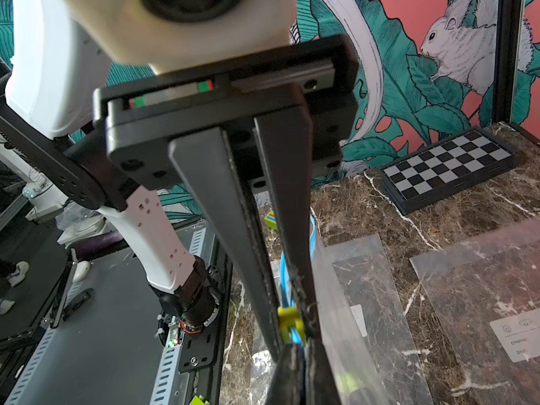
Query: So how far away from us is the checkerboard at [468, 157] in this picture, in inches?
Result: Roughly 24.3 inches.
